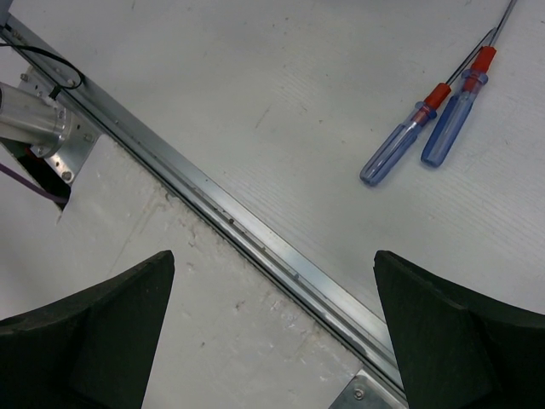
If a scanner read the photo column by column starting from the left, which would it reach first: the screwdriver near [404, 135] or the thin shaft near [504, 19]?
The screwdriver
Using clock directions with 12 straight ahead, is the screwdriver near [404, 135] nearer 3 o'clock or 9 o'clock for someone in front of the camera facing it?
9 o'clock
